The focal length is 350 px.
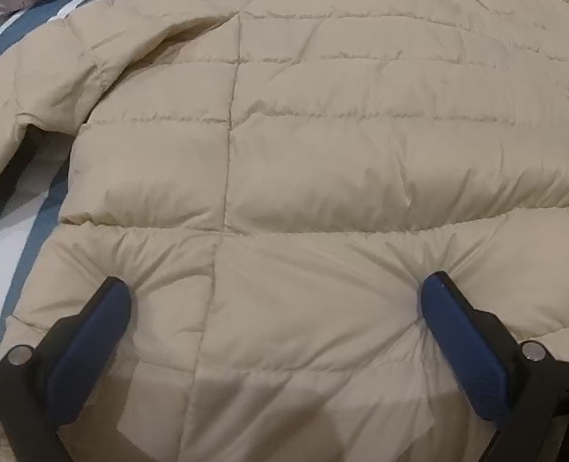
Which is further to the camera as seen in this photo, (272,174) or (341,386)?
(272,174)

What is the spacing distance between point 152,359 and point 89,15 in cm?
23.4

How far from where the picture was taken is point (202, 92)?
0.456 ft

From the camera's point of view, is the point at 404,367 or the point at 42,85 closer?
the point at 404,367

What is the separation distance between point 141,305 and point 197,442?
0.143 feet

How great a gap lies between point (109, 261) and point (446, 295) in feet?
0.329

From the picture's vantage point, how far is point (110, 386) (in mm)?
86

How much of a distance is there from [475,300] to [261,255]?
0.217 ft

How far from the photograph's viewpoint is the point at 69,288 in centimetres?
9.6

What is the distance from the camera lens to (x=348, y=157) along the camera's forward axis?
11.5cm

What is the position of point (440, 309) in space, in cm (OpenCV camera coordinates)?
(4.2, 2.2, 8.7)

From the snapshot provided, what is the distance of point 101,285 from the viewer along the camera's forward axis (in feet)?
0.299

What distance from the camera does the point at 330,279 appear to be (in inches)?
3.94

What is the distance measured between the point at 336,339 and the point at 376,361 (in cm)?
1.3

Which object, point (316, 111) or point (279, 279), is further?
point (316, 111)

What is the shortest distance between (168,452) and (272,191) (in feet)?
0.282

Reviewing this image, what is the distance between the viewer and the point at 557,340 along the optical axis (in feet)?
0.264

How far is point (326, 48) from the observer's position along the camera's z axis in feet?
0.508

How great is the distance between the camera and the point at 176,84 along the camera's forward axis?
0.464ft

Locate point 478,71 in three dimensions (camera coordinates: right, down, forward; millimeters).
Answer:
(98, -76, 141)

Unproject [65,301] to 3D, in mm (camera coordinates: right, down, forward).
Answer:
(-68, 25, 93)
